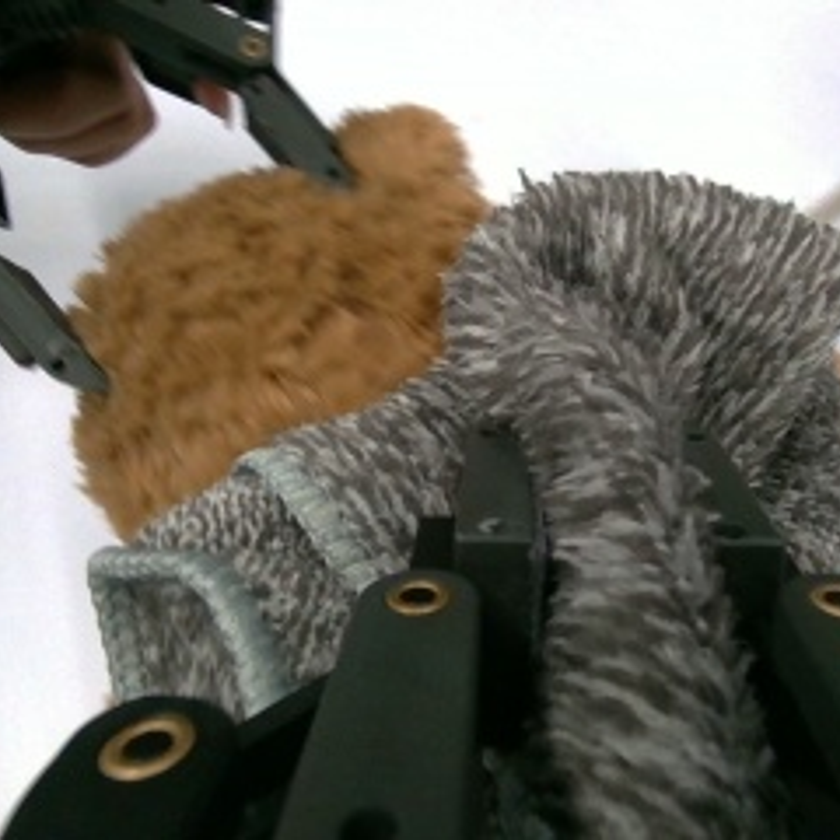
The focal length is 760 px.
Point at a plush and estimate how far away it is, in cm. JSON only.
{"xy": [257, 313], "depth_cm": 17.0}
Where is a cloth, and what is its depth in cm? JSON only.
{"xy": [649, 288], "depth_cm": 10.5}
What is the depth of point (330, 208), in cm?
18.4
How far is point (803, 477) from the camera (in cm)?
11.3
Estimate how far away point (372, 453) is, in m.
0.102
